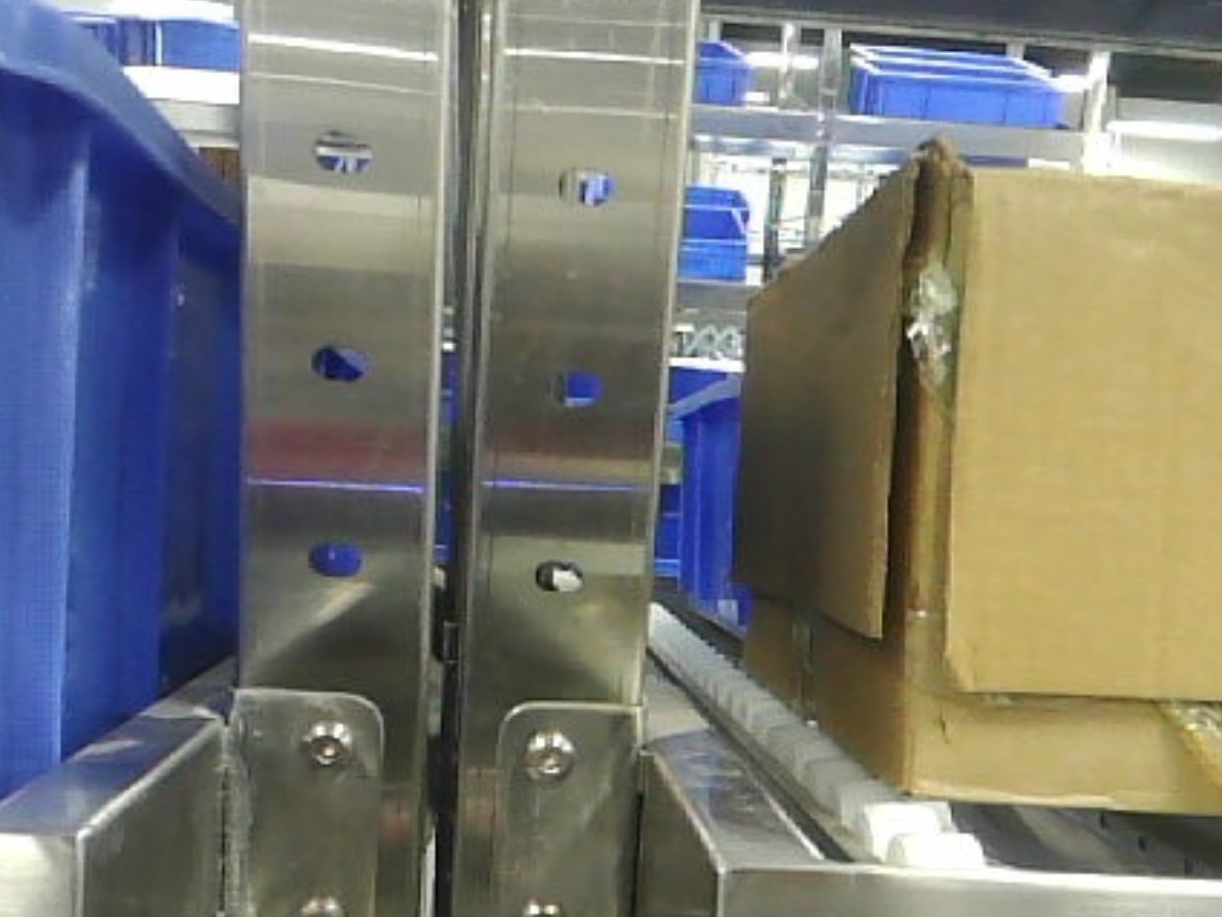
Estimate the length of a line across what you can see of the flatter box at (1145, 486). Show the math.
Actual span ≈ 18.3 cm
Edges: (1123, 805), (1166, 187)
Span in the image = sqrt((1166 - 1123)^2 + (805 - 187)^2) = 619 px
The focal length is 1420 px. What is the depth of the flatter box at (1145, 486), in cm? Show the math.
Depth = focal length * actual span / span in the image = 1420 * 18.3 / 619 = 42.0 cm
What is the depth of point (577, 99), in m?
0.342
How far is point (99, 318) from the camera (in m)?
0.318
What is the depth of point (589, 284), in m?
0.349
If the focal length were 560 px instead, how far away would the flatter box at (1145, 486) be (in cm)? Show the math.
Depth = focal length * actual span / span in the image = 560 * 18.3 / 619 = 16.6 cm
